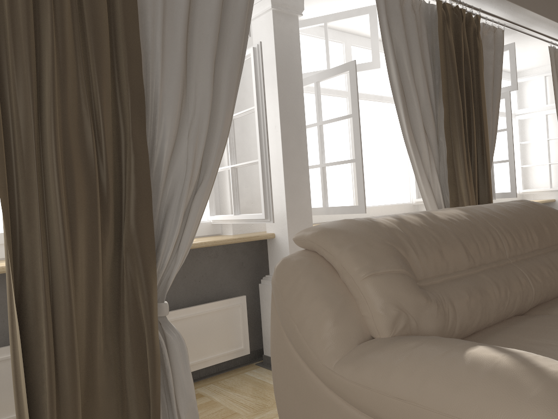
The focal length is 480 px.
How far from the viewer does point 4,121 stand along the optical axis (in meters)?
1.55

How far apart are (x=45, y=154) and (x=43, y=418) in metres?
0.85

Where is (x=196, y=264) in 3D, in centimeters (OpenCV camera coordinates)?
(-48, 32, 281)

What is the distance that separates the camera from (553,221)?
97.7 inches

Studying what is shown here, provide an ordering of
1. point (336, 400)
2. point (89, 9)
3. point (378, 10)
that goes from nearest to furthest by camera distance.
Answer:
1. point (336, 400)
2. point (89, 9)
3. point (378, 10)

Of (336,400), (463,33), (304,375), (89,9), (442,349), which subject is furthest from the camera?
(463,33)

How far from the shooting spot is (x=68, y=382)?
1.56m

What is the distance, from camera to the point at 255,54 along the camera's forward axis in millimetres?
2437

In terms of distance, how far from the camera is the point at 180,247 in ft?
6.40

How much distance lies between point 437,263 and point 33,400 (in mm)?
1447

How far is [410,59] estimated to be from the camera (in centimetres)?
294

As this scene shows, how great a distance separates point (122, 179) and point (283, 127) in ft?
3.91

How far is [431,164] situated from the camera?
121 inches

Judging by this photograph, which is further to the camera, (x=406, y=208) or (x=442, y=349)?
(x=406, y=208)

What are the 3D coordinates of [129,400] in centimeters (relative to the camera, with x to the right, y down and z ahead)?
(-56, 72, 182)

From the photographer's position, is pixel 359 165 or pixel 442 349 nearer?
pixel 442 349

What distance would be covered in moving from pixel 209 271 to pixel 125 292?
1092 millimetres

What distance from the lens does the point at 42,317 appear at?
5.06ft

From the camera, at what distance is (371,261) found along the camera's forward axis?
5.13 feet

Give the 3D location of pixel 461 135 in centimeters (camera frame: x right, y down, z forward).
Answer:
(116, -47, 307)

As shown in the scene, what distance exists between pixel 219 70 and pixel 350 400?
1.46 metres

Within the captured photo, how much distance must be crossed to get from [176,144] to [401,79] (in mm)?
1612

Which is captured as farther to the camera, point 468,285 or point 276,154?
point 276,154
